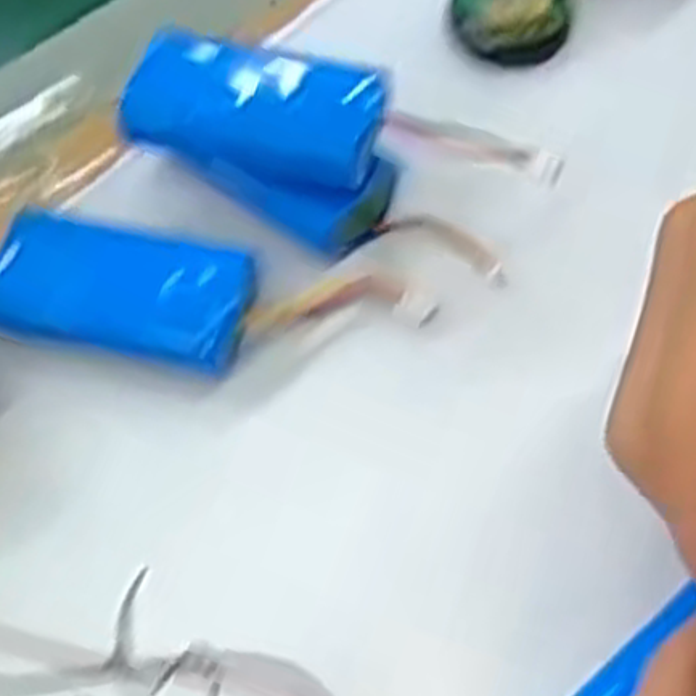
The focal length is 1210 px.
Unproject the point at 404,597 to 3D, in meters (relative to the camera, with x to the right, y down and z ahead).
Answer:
(0.016, 0.068, 0.335)

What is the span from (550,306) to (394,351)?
45 mm

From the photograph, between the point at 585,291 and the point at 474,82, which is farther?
the point at 474,82

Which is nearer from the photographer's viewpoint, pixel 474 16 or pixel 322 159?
pixel 322 159

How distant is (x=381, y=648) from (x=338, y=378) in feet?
0.240

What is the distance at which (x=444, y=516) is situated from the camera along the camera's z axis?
337 millimetres

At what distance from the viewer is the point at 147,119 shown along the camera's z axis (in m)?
0.333

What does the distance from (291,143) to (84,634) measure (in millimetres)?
136

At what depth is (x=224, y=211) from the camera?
1.125ft

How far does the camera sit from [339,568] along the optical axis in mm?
336

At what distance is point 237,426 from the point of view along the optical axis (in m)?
0.337

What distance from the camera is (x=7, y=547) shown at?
330 millimetres

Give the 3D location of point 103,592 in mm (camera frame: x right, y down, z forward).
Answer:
(-61, 62, 329)

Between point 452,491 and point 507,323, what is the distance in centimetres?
4.9

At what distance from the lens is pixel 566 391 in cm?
32.8

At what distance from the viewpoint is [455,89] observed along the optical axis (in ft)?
1.174

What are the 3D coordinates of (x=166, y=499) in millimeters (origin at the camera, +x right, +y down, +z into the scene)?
(-47, 40, 335)

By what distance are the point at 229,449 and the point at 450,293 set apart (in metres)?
0.073

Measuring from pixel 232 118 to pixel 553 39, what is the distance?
103mm

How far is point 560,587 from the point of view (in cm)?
33.1
